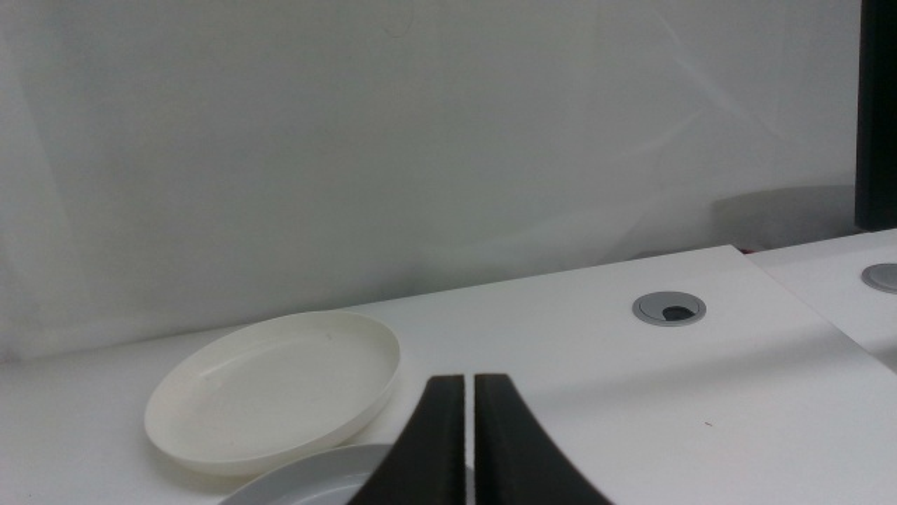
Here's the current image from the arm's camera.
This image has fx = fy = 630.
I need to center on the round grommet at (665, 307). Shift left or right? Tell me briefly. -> The round grommet at (665, 307)? right.
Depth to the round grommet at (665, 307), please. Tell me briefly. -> Looks like 51.8 cm.
